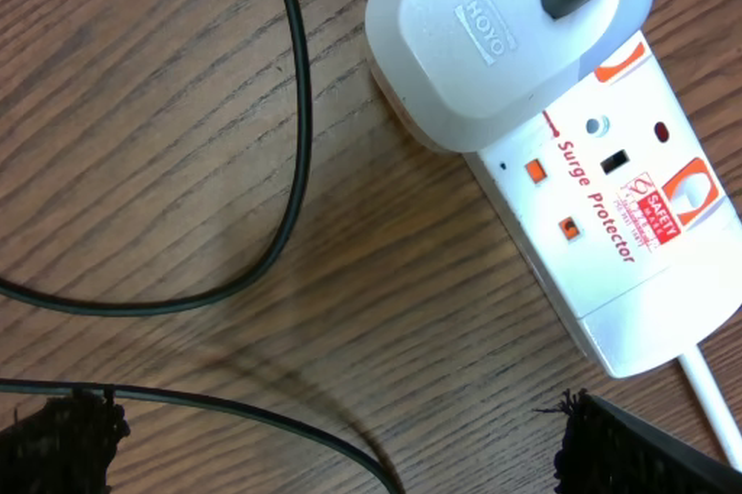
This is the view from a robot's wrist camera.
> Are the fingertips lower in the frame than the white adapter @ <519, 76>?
yes
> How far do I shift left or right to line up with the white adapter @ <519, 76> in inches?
1.6 inches right
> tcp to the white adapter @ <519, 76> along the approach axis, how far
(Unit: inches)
1.8 inches
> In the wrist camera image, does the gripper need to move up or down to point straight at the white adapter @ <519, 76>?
up
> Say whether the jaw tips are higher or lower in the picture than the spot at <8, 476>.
higher
